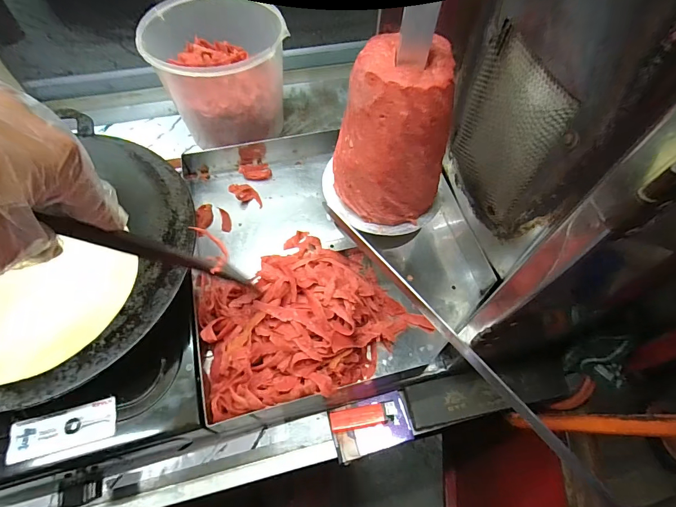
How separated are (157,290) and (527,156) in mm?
414

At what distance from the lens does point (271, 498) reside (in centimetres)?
113.0

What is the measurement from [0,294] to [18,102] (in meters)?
0.372

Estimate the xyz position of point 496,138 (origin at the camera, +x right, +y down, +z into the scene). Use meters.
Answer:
(0.177, -0.129, 0.423)

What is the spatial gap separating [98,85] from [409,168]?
769mm

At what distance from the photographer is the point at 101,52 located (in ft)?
2.781

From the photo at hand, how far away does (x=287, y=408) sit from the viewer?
490 mm

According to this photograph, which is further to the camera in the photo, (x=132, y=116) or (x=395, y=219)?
(x=132, y=116)

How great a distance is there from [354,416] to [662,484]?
1.740m

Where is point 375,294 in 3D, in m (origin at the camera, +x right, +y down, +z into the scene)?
(0.051, 0.056, 0.509)

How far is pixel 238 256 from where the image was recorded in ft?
1.827

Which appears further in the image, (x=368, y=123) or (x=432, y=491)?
(x=432, y=491)

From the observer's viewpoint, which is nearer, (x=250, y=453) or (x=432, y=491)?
(x=250, y=453)

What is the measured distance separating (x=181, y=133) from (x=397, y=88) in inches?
22.45

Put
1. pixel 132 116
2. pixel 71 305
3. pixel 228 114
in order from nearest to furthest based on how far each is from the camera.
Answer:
1. pixel 71 305
2. pixel 228 114
3. pixel 132 116

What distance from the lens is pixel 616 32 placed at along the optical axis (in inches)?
10.08

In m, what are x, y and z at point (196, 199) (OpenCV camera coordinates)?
(-0.226, -0.086, 0.614)

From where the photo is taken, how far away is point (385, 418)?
1.513 ft

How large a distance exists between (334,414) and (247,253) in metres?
0.253

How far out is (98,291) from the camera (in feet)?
1.394

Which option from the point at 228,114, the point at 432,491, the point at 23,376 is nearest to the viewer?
the point at 23,376

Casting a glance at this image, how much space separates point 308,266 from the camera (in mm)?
491

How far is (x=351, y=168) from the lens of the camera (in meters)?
0.366
